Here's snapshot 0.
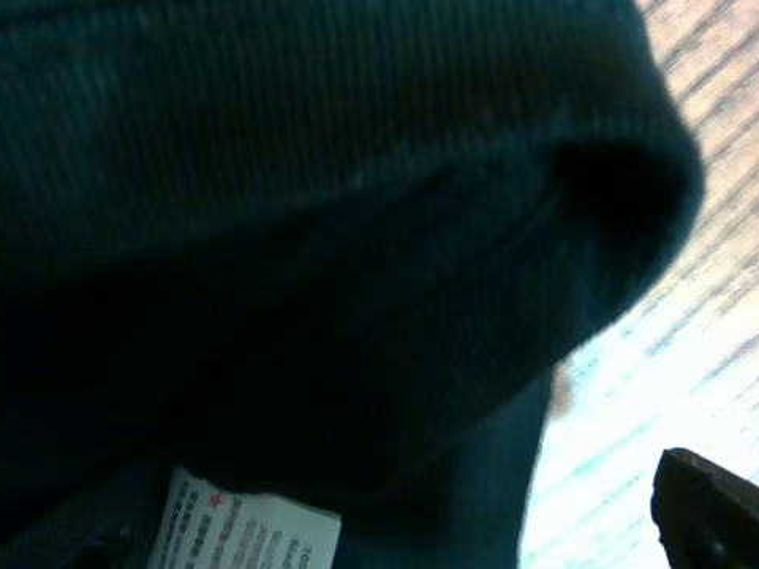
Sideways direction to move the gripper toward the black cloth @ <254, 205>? left
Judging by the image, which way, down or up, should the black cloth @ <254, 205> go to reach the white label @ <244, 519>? down
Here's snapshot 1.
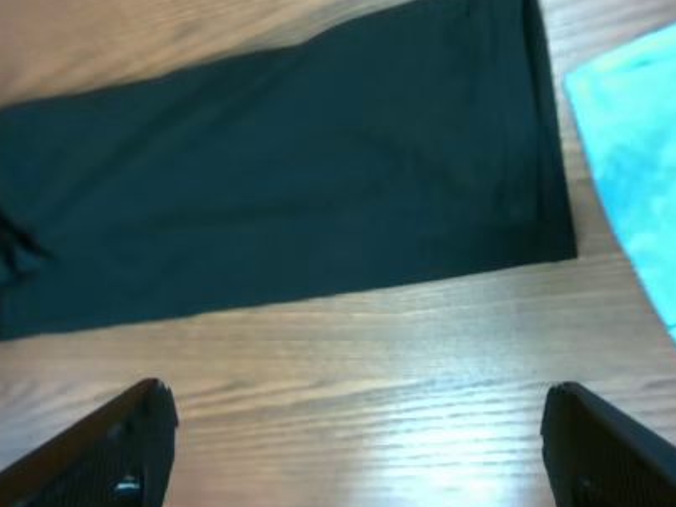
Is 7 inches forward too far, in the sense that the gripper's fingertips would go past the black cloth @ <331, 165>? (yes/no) No.
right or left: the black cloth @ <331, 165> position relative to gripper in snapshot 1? left
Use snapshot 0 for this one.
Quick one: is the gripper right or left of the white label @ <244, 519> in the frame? right
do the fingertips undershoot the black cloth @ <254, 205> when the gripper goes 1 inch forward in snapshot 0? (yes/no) No.
